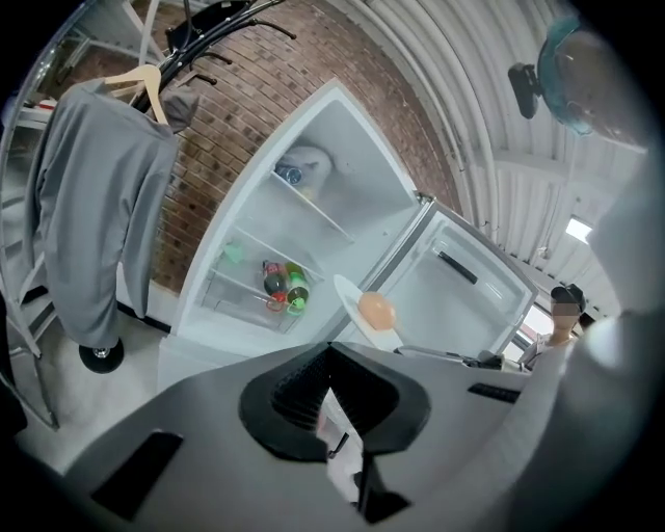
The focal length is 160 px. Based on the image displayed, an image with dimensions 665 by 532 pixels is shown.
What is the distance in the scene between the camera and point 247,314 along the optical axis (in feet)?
1.775

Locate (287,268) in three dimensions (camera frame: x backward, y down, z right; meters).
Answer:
(-0.710, 0.014, -0.204)

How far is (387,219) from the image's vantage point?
55.6 cm

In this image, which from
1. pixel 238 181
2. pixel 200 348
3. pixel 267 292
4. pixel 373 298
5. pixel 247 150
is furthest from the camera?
pixel 247 150

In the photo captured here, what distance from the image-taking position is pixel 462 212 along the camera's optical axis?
5.236 ft

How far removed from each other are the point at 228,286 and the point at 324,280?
37.1cm

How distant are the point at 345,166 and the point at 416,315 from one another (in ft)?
1.870

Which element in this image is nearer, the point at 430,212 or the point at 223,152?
the point at 430,212

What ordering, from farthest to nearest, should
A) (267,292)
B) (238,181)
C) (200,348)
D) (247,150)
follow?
(247,150)
(267,292)
(200,348)
(238,181)

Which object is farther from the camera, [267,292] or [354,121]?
[267,292]

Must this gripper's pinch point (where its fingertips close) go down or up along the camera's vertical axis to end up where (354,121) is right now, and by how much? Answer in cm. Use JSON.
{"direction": "up", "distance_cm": 41.3}

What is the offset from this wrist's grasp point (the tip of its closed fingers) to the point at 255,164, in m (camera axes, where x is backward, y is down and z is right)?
(-0.159, -0.260, -0.164)

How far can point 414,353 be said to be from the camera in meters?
0.151

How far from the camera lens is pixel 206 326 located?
0.408 m

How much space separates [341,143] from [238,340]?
731mm

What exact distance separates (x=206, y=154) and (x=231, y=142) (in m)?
0.136

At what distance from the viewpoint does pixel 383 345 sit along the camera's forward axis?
17.8 cm

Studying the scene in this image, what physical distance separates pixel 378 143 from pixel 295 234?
568 mm

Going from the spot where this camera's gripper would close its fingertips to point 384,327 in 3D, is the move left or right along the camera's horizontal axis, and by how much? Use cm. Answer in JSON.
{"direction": "right", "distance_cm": 6.3}

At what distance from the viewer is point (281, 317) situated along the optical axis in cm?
60.5

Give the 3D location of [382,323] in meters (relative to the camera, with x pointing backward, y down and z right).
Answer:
(-0.193, 0.076, 0.067)

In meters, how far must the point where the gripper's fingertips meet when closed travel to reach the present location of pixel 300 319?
0.585

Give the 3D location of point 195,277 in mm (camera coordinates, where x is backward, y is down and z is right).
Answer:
(-304, 29, -321)

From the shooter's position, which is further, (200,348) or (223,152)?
(223,152)

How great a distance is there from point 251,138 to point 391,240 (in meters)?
0.819

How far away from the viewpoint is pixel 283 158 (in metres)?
0.503

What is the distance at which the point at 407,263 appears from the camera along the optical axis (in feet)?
1.424
